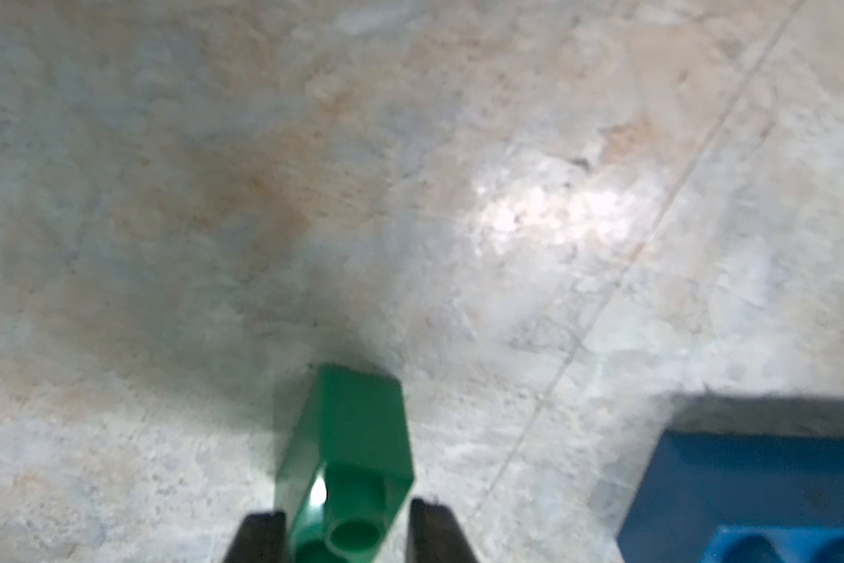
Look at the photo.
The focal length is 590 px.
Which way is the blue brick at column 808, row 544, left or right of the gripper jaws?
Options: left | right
right
